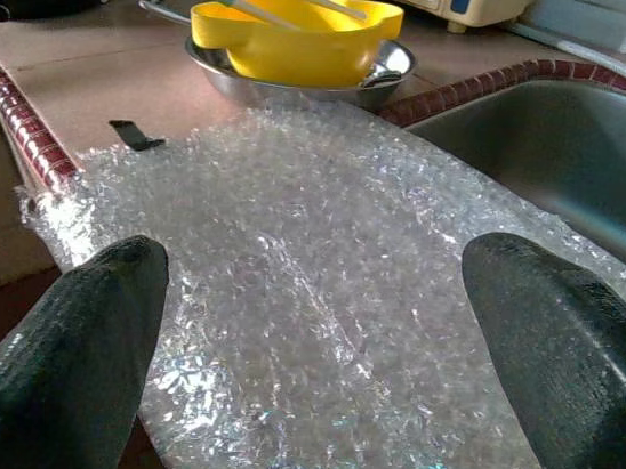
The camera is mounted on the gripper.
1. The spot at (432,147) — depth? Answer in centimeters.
25.7
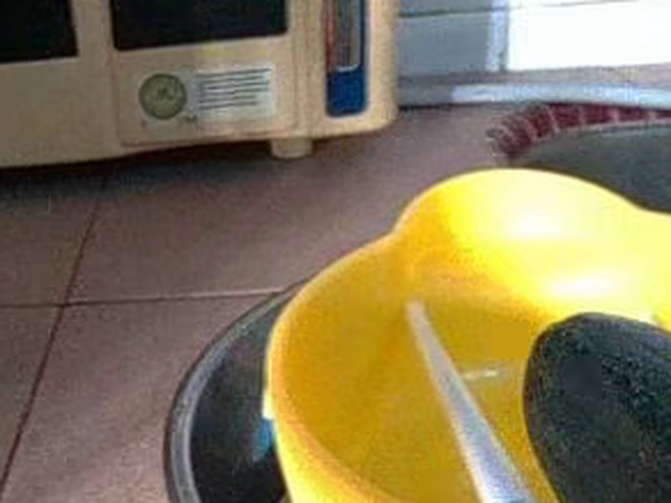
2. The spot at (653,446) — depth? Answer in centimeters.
8.4
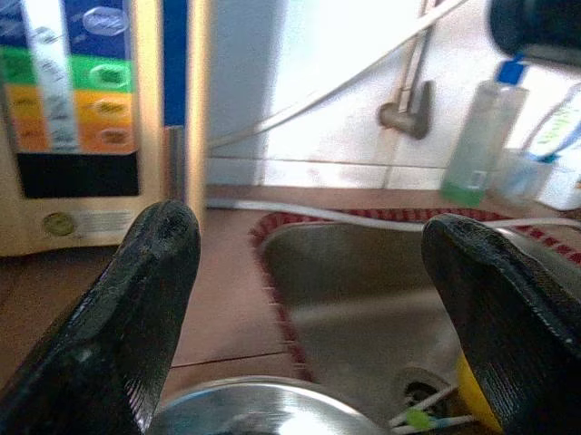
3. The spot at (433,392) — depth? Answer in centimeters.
44.1
